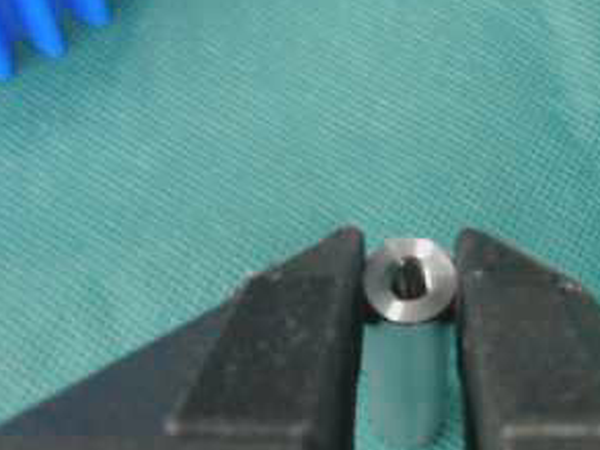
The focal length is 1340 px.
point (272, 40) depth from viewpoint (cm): 23.3
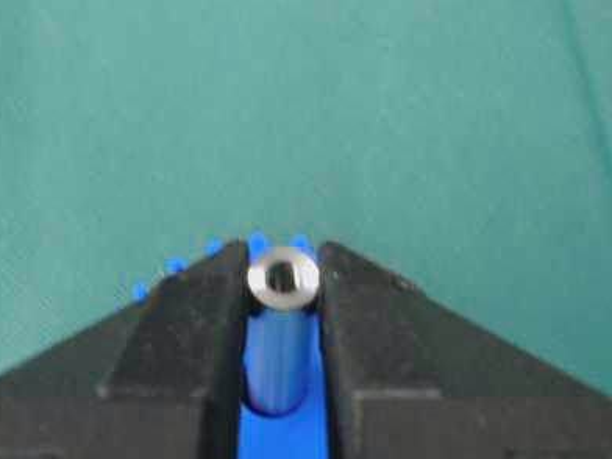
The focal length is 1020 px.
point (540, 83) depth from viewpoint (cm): 28.3
